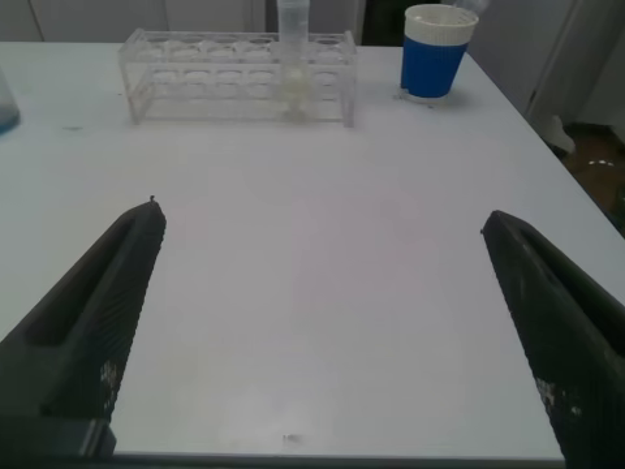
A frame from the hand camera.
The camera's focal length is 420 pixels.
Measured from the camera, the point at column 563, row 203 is 373 millimeters away.
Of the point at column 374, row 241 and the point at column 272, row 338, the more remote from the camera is the point at column 374, row 241.
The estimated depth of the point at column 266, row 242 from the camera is 319 millimeters.
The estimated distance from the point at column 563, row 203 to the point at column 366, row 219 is 174 millimeters.
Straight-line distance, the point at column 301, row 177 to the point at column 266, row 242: 90 millimeters.
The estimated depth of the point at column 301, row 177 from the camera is 384 millimeters.
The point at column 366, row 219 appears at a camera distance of 344 millimeters.
